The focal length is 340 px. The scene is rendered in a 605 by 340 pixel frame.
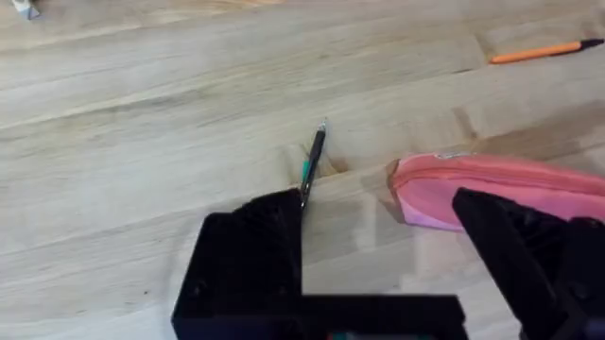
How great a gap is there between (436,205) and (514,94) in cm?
20.0

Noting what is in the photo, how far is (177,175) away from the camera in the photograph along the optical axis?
1.272 feet

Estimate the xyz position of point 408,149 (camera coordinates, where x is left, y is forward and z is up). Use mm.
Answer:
(-130, 411, 29)

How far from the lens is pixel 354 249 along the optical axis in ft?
1.27

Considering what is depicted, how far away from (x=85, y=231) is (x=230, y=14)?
0.30m

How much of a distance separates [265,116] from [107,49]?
7.99 inches

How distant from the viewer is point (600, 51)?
0.45m

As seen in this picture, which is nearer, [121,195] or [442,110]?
[121,195]

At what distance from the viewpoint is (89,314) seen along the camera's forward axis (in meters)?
0.36

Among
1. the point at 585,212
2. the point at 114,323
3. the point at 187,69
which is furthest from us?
the point at 187,69

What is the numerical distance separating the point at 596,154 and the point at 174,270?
52.2cm

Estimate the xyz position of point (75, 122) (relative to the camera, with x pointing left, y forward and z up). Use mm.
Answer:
(254, 390, 58)

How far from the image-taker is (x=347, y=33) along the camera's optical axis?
1.416ft

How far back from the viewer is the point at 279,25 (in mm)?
427

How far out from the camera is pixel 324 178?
39.9cm

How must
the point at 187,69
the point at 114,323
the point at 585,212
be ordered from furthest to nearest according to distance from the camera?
the point at 187,69 > the point at 114,323 > the point at 585,212

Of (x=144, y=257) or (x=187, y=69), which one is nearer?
(x=144, y=257)

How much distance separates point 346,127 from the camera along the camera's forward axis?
0.41m

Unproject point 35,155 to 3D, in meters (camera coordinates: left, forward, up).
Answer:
(0.292, 0.381, 0.020)

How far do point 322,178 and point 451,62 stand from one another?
0.22 meters

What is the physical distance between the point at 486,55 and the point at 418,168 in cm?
21.8

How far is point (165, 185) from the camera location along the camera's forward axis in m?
0.39
